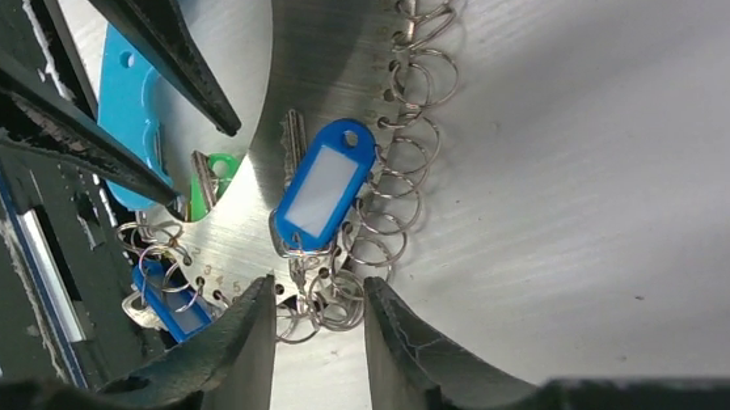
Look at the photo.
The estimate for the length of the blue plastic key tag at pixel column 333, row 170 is 51 millimetres.
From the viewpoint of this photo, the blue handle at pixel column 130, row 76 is 199 millimetres away.
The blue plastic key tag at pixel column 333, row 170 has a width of 23 millimetres.
